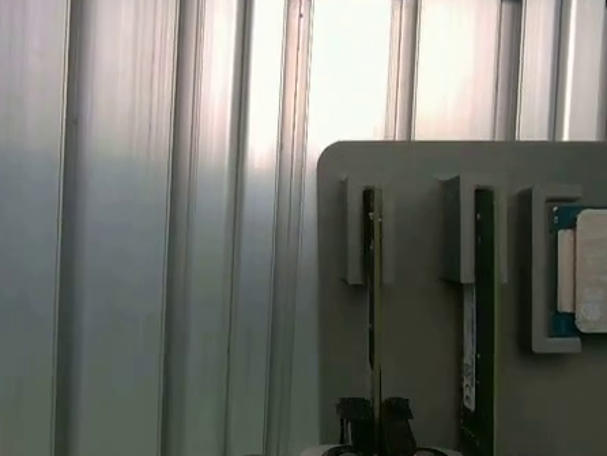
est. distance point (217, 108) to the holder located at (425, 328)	110 mm
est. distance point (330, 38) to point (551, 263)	113 mm
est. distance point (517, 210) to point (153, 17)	149 mm
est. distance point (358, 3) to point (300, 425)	157 mm
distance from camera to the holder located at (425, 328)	185 mm
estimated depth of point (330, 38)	200 mm
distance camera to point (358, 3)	201 mm
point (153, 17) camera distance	201 mm
